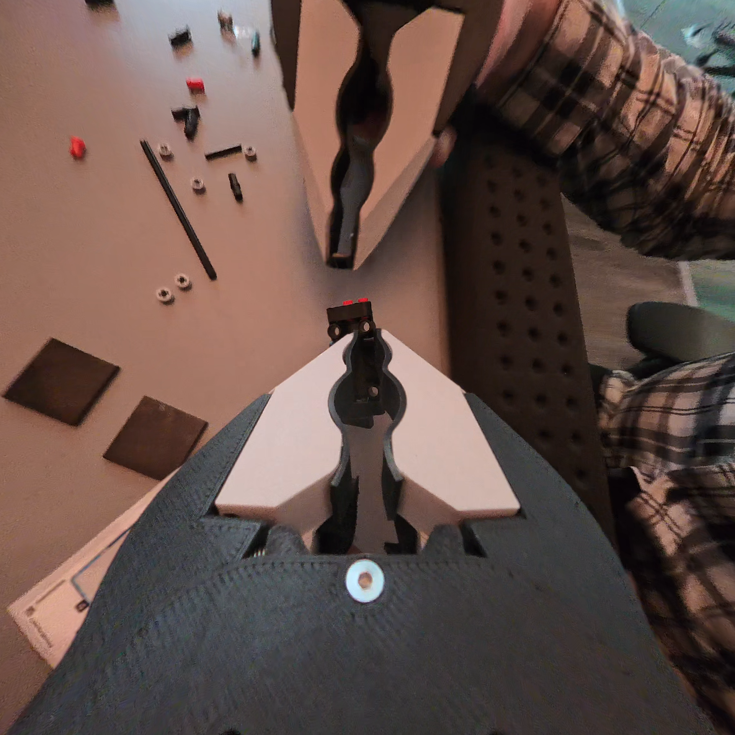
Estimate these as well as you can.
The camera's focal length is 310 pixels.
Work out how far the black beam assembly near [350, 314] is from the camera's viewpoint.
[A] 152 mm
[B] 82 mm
[A]
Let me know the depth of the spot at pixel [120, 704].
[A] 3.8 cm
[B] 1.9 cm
[A]
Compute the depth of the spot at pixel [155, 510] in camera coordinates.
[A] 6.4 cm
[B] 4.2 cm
[A]
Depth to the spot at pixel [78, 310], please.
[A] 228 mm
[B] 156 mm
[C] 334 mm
[B]
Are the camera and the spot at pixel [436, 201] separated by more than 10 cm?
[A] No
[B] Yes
[B]
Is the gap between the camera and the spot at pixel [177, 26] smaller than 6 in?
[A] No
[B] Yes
[A]
